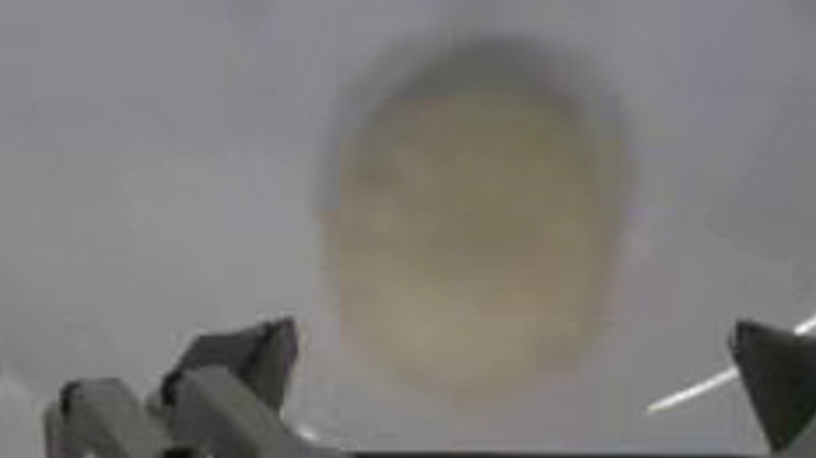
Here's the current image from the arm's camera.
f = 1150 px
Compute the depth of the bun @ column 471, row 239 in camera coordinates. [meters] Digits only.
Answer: 0.33
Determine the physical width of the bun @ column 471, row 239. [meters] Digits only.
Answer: 0.08
